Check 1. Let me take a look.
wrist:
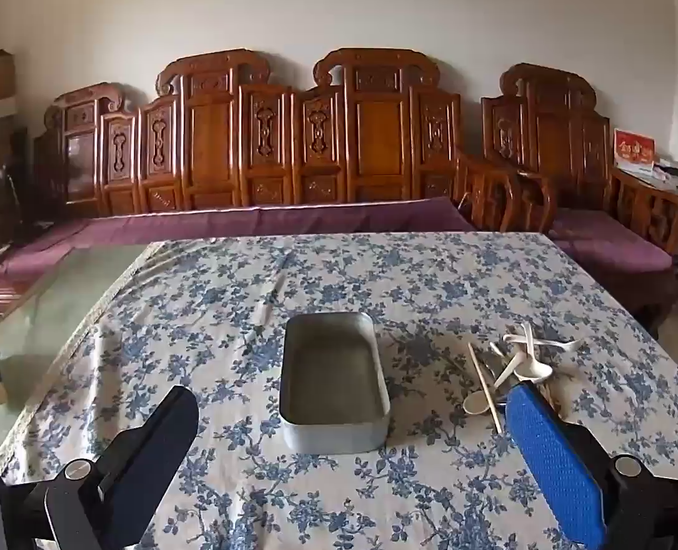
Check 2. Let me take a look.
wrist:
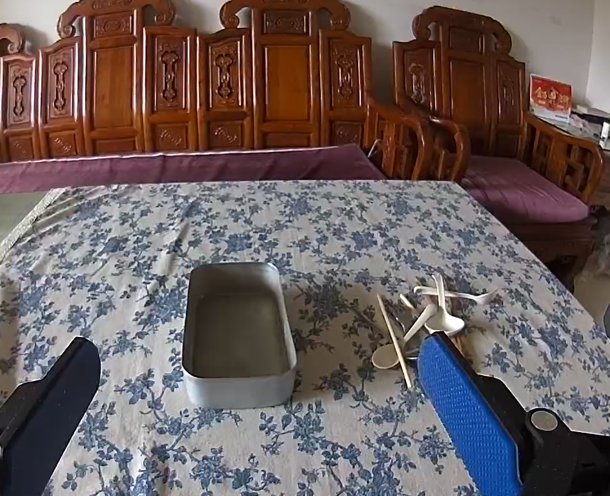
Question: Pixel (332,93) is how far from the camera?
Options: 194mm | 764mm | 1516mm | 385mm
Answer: 1516mm

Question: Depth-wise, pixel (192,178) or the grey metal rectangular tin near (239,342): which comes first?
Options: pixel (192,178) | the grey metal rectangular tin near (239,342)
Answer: the grey metal rectangular tin near (239,342)

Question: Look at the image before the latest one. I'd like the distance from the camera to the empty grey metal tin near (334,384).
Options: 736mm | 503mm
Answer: 503mm

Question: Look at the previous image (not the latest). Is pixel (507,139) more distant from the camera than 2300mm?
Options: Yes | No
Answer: No

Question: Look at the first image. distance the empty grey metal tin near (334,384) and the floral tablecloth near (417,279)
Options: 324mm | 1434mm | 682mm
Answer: 324mm

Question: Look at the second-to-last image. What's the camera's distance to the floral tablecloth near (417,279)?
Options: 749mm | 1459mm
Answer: 749mm

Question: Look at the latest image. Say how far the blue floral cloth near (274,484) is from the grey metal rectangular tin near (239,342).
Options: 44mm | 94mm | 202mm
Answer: 202mm

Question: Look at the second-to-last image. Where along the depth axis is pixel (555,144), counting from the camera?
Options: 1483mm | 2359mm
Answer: 1483mm

